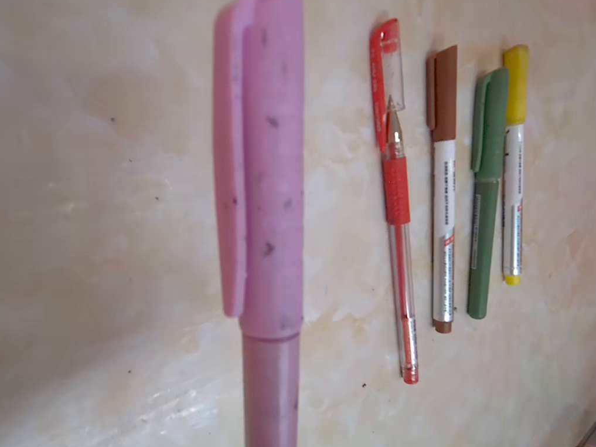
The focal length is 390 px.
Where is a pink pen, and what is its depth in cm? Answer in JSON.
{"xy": [259, 26], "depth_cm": 6.3}
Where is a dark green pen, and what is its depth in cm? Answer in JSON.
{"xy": [489, 114], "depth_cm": 22.6}
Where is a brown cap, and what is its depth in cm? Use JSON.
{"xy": [442, 63], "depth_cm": 19.4}
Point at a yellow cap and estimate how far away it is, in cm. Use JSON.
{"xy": [517, 58], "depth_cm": 23.5}
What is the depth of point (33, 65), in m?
0.10
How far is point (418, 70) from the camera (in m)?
0.20
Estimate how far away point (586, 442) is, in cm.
45.0
